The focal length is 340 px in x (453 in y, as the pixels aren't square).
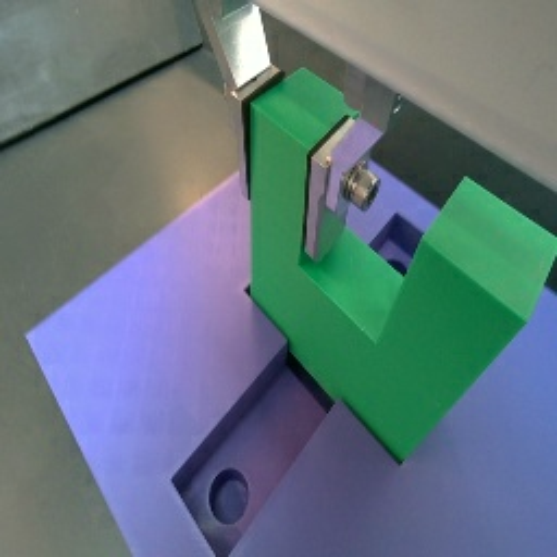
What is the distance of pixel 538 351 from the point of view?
181 mm

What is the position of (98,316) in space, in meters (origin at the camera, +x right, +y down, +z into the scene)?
(-0.094, 0.016, 0.183)

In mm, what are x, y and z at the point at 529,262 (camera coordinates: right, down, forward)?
(71, -3, 92)

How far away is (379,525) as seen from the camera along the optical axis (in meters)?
0.140

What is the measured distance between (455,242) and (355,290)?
0.051m

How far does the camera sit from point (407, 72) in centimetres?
7.1

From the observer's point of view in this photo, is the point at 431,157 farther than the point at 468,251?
Yes

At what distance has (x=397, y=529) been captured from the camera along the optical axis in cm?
13.9

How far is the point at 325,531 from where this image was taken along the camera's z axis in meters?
0.138

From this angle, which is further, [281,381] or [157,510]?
[281,381]

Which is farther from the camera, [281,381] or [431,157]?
[431,157]

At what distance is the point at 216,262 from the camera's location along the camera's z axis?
0.204m

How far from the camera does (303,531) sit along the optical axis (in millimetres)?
138

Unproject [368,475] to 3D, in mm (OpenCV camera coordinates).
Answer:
(43, 65, 149)

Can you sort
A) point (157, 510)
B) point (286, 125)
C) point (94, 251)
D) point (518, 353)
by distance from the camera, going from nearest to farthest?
1. point (286, 125)
2. point (157, 510)
3. point (518, 353)
4. point (94, 251)

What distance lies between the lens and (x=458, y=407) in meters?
0.165

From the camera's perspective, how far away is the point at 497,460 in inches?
6.04

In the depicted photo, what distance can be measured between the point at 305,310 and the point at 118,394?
0.095m

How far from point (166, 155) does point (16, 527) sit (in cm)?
25.0

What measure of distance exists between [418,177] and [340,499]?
23.6 centimetres

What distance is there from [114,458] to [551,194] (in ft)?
1.020

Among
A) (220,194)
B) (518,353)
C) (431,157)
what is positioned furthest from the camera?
(431,157)
